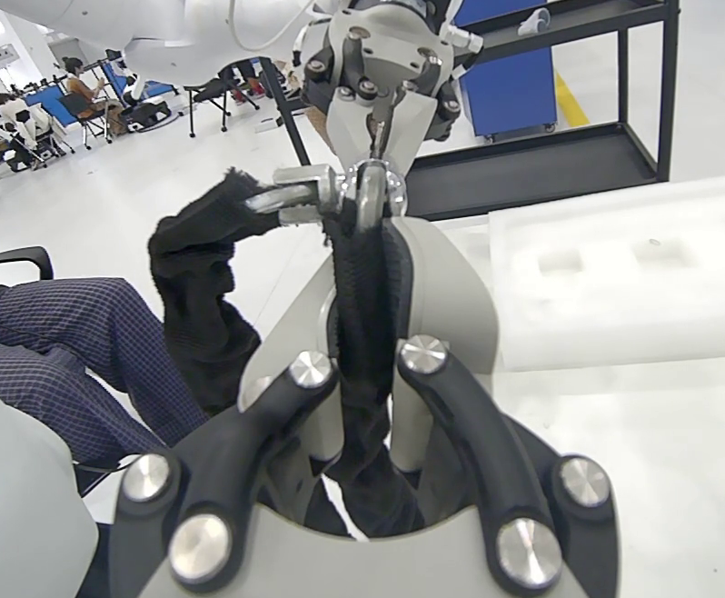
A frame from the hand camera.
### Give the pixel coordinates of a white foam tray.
column 687, row 272

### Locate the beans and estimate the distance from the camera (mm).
I can't spot any beans.

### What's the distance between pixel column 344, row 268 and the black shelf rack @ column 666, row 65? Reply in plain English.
Straight line: 845mm.

